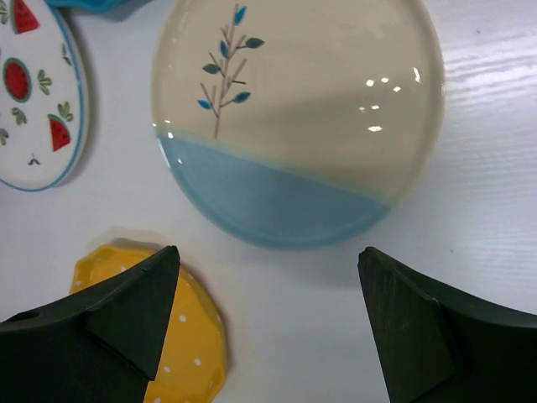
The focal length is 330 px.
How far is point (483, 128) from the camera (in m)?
0.19
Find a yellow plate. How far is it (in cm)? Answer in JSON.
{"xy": [190, 377], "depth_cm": 34.3}
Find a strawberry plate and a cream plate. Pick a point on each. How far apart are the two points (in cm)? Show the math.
Strawberry plate: pixel (44, 90), depth ≈ 30.9 cm
Cream plate: pixel (297, 109), depth ≈ 22.6 cm
Offset in the image plane ≈ 23.8 cm
Depth offset = 30.9 − 22.6 = 8.3 cm
Distance = √(offset in the image plane² + depth offset²) = √(23.8² + 8.3²) = 25.2 cm
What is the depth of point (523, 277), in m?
0.20
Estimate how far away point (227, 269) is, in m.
0.29
